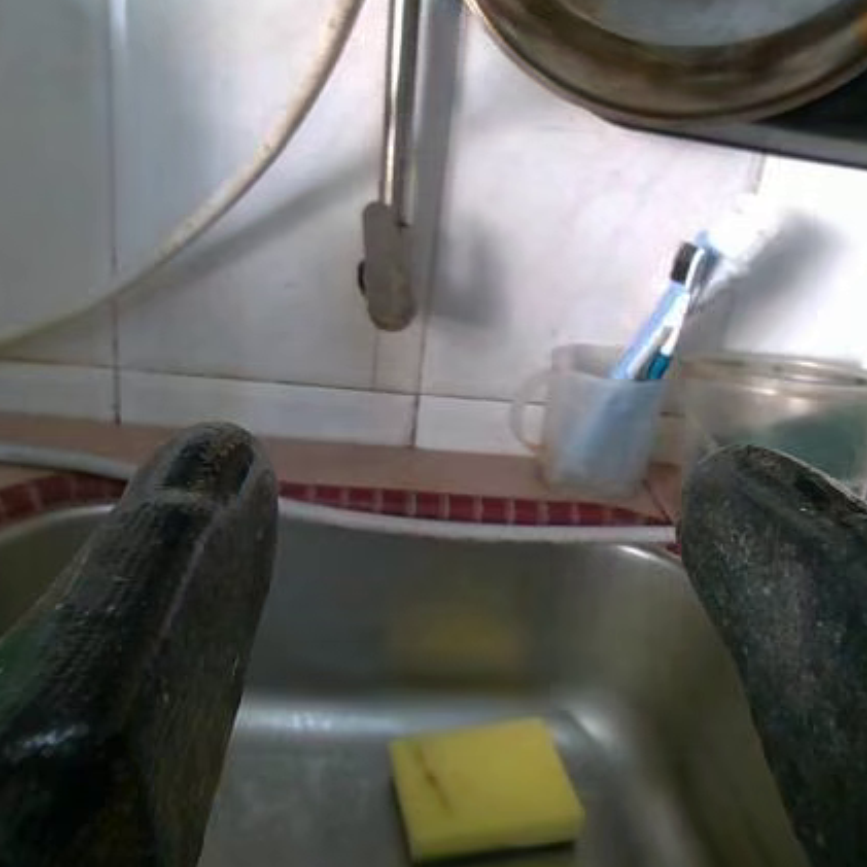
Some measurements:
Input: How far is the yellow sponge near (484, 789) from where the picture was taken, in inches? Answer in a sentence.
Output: Looking through the camera, the yellow sponge near (484, 789) is about 17.9 in away.
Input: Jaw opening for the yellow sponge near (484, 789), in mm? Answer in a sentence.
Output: The width of the yellow sponge near (484, 789) is 70 mm.
